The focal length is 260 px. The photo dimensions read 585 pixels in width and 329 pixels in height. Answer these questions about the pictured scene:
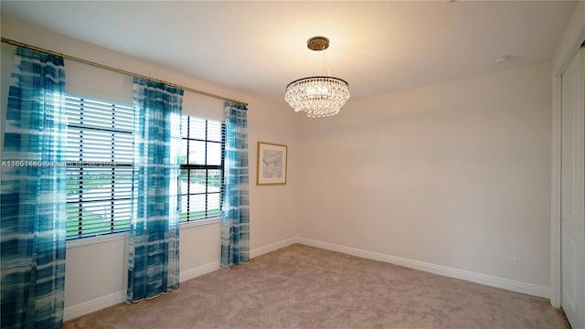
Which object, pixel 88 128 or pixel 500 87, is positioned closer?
pixel 88 128

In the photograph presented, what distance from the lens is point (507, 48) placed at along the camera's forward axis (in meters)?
2.63

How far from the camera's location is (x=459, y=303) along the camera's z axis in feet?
9.20

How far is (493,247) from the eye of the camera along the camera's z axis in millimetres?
3248

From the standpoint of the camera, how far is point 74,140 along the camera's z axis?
8.23ft

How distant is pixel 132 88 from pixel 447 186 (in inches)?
161

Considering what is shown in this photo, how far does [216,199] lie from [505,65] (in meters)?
4.01

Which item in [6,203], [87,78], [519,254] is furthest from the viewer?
[519,254]

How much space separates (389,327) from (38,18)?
400 centimetres

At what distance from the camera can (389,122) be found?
413 centimetres

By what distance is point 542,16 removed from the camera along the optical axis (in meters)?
2.07

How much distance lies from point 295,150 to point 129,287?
3.39 metres

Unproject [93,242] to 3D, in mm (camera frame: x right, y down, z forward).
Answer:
(-1967, 773, 2600)

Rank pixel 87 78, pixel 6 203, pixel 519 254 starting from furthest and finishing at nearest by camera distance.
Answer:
pixel 519 254 → pixel 87 78 → pixel 6 203

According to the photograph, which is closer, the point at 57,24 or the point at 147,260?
the point at 57,24

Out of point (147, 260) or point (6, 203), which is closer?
point (6, 203)

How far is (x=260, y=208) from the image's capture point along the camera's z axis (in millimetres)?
4453

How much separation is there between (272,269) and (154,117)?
99.4 inches

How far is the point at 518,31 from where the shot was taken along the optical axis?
2291mm

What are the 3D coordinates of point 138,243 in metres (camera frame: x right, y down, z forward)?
(-1.65, 0.84, 2.81)

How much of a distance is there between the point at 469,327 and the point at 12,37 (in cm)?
470

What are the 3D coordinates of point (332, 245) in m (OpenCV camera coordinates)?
(0.71, 1.45, 4.71)

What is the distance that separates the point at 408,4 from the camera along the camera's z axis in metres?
1.92
